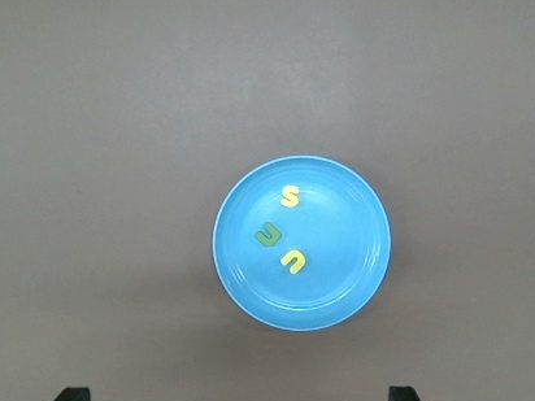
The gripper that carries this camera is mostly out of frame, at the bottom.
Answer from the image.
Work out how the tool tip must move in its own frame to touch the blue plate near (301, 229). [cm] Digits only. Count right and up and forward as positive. [+4.3, +0.2, +41.4]
